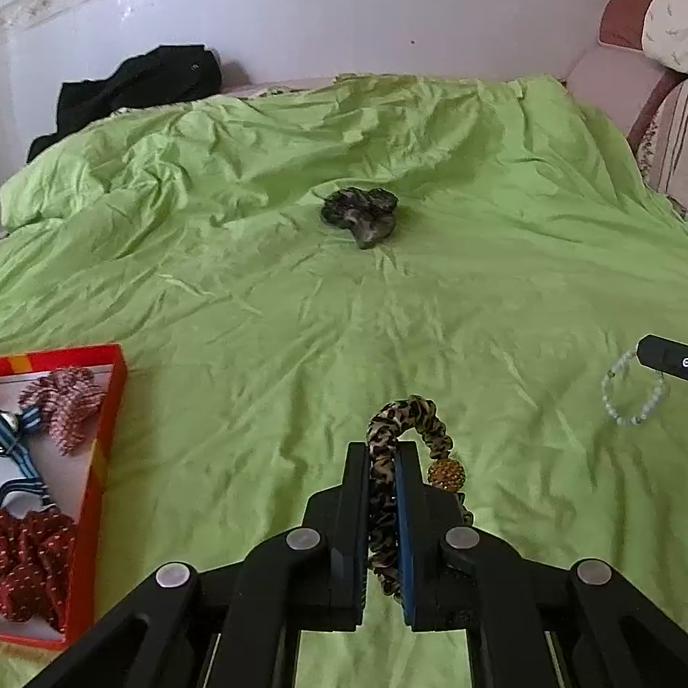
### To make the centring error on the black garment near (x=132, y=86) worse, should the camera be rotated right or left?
right

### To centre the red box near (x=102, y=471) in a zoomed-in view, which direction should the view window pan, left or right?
left

